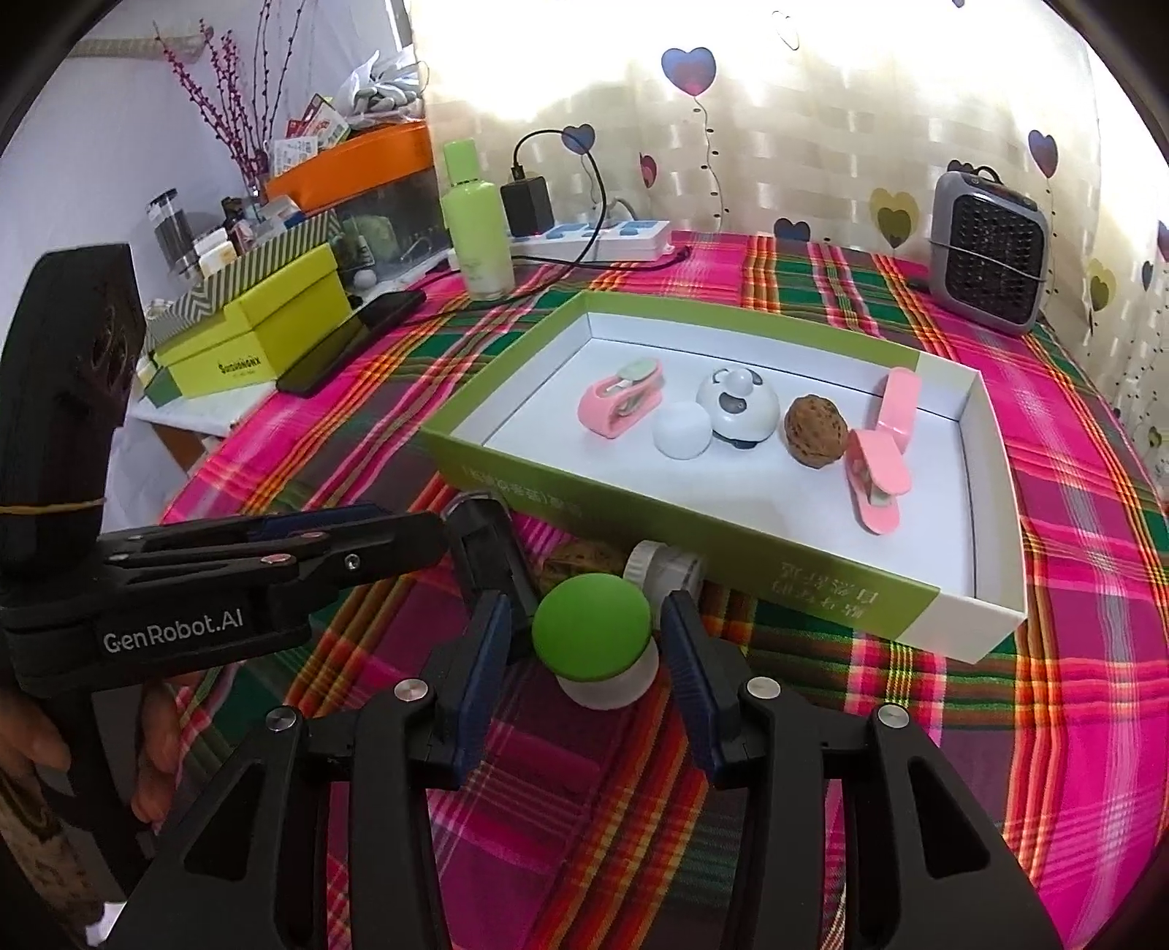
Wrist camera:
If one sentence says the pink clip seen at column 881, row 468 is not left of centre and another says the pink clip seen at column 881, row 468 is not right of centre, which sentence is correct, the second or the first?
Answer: The first.
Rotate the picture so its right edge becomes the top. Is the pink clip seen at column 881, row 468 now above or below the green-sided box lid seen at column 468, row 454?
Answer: Above.
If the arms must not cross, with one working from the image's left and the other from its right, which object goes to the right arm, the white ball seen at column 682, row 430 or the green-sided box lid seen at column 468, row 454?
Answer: The white ball.
